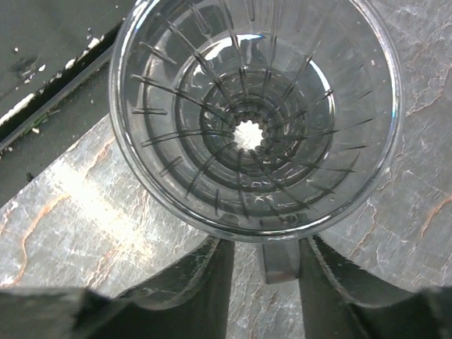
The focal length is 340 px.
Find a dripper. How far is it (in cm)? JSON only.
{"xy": [174, 168], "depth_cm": 13.5}
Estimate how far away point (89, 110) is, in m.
0.190
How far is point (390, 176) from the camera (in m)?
0.211
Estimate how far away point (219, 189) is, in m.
0.145
